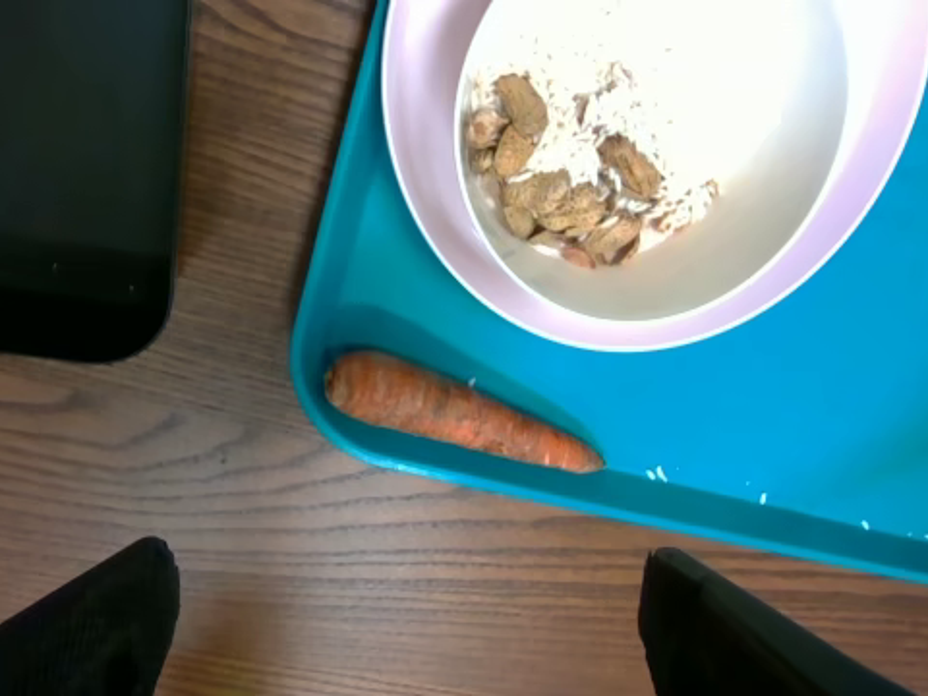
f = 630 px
1. How far in front of the end effector tip, along its axis, is the teal tray near (845, 408)?
Options: 34.6 cm | 17.2 cm
17.2 cm
2. Looking at this frame, how far are the fingertips from the carrot near (385, 393)?
Options: 21.5 cm | 8.5 cm | 5.3 cm | 13.5 cm
13.5 cm
3. What's the gripper-frame vertical offset between the gripper's line and the bowl near (880, 31)?
Options: 7.6 cm up | 7.6 cm down
7.6 cm up
4. Please estimate how far the bowl near (880, 31) lies ahead of the gripper tips along its pointing axis.
Options: 32.5 cm | 16.9 cm
16.9 cm
5. Compute the lateral displacement of the teal tray near (845, 408) from the center of the fingertips.
Options: 19.7 cm to the left | 19.7 cm to the right
19.7 cm to the right
6. How should I move, left or right, to get my gripper in line with the bowl near (880, 31)?
Options: left | right
right
